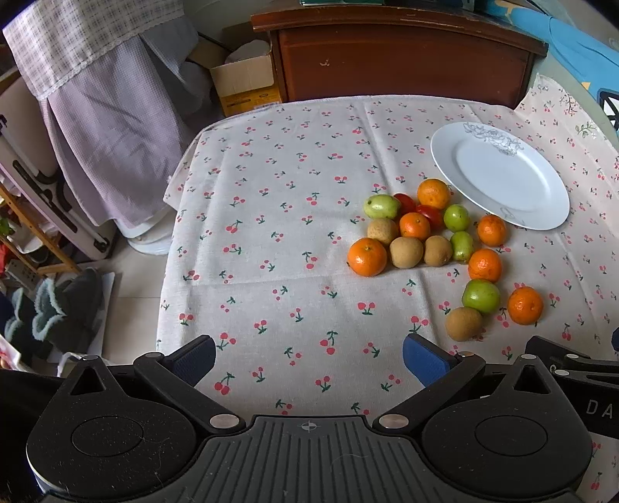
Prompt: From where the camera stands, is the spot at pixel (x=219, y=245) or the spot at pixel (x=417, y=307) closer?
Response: The spot at pixel (x=417, y=307)

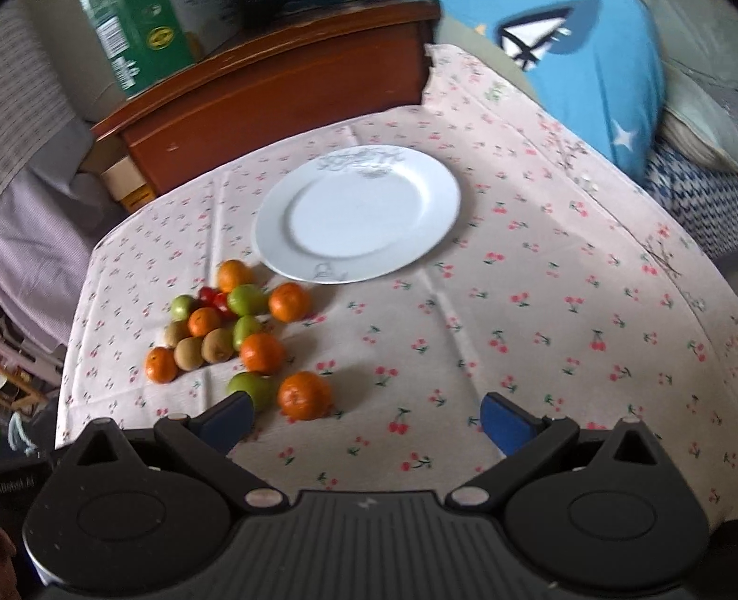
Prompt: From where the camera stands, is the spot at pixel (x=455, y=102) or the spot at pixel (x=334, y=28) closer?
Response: The spot at pixel (x=334, y=28)

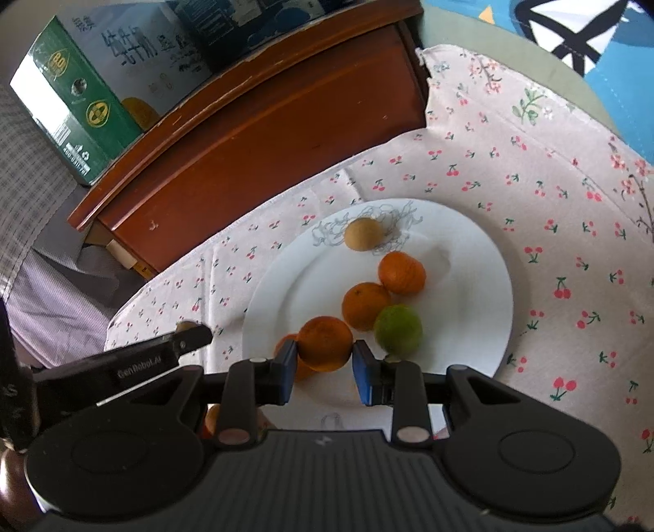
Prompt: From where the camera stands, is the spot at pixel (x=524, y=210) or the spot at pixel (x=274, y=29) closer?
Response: The spot at pixel (x=524, y=210)

